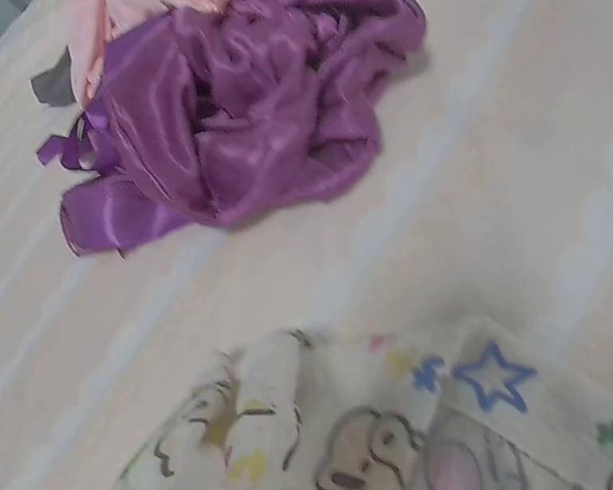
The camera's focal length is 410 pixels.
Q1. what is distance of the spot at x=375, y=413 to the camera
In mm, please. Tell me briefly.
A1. Along the camera's viewing axis, the spot at x=375, y=413 is 133 millimeters out.

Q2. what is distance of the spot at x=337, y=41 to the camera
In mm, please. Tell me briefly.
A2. Along the camera's viewing axis, the spot at x=337, y=41 is 198 millimeters out.

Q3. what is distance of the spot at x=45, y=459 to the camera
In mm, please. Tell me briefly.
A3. Along the camera's viewing axis, the spot at x=45, y=459 is 172 millimeters out.

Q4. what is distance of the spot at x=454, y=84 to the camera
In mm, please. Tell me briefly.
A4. Along the camera's viewing axis, the spot at x=454, y=84 is 203 millimeters out.

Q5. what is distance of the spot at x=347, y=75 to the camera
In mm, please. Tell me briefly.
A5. Along the camera's viewing axis, the spot at x=347, y=75 is 184 millimeters out.

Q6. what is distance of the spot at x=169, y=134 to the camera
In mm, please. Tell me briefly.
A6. Along the camera's viewing axis, the spot at x=169, y=134 is 182 millimeters out.

